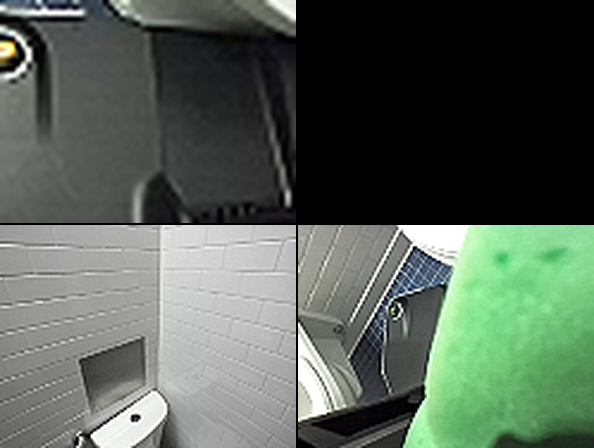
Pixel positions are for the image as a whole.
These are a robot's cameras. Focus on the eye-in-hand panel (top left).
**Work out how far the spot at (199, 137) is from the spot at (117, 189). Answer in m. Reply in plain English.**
A string stretched from the spot at (199, 137) to the spot at (117, 189) would measure 0.144 meters.

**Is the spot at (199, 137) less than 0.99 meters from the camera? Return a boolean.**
True

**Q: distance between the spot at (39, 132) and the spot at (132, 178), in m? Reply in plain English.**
Between the spot at (39, 132) and the spot at (132, 178), the distance is 0.110 meters.

